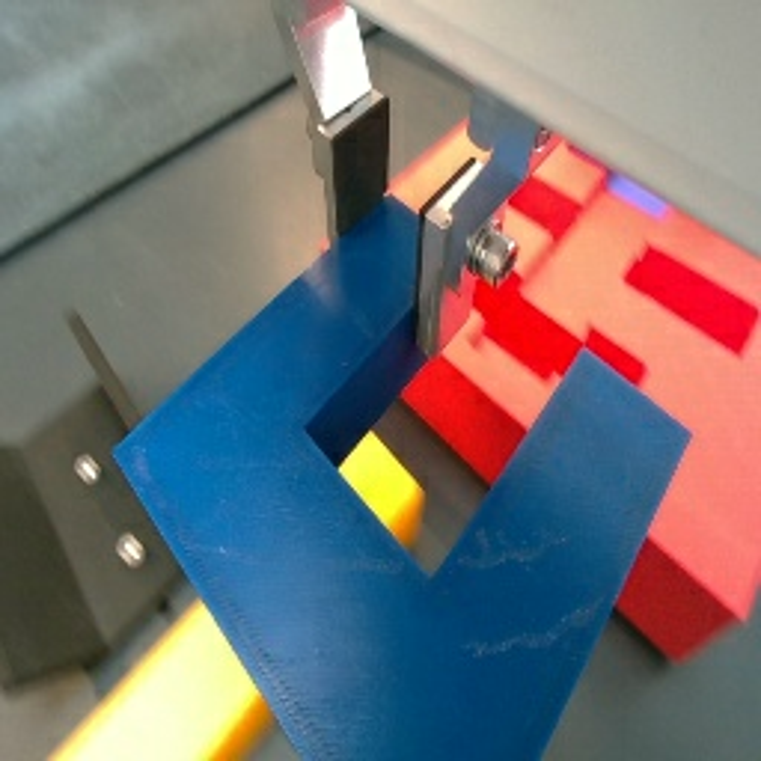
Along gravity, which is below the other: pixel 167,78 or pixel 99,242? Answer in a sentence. It's pixel 99,242.
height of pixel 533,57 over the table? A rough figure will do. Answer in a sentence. Its height is 20 cm.
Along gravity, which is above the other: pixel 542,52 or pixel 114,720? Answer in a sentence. It's pixel 542,52.
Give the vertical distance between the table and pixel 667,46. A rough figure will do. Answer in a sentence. It's 20 cm up.
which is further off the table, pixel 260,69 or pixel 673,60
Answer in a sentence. Pixel 673,60 is higher.
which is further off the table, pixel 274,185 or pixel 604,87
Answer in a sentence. It's pixel 604,87.
